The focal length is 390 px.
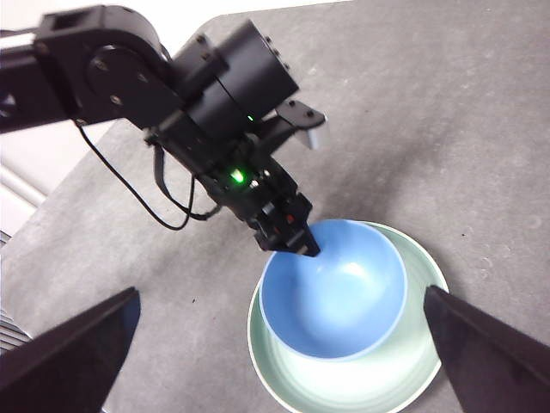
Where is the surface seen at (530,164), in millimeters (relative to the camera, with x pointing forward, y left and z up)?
(404, -258, 42)

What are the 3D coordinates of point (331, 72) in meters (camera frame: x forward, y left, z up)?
(0.635, -0.081, 0.217)

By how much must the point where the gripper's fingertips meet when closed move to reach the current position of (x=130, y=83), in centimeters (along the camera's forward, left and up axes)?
(12.2, 9.6, 10.7)

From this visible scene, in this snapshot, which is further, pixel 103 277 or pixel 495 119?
pixel 103 277

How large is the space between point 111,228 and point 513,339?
63.4cm

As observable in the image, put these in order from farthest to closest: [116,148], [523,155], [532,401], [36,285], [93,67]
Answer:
[116,148], [36,285], [523,155], [93,67], [532,401]

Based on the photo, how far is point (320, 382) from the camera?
0.362 metres

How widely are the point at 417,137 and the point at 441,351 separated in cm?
41.4

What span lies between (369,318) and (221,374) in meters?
0.167

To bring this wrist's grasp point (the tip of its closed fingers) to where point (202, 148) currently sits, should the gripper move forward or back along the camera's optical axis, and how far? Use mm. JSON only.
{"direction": "forward", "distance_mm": 160}

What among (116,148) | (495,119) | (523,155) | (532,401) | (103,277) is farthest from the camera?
(116,148)

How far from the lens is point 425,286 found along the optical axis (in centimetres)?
37.5

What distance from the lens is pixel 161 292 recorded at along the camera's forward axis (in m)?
0.506

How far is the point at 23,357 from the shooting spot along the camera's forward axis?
81mm

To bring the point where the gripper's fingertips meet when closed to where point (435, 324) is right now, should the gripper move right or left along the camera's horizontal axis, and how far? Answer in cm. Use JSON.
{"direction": "right", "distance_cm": 4.4}

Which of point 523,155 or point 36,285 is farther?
point 36,285

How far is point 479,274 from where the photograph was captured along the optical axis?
36.2 centimetres

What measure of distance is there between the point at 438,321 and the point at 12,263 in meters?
0.772

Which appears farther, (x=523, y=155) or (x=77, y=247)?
(x=77, y=247)

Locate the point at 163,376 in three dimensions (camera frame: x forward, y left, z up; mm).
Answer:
(434, 132, -190)

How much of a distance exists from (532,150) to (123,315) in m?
0.442

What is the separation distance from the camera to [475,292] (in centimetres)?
35.4

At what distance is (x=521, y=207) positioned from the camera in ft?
1.254

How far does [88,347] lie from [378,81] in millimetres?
560

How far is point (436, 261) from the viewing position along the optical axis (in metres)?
0.384

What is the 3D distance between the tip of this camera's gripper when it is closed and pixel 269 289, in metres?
0.259

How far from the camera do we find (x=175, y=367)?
0.433 meters
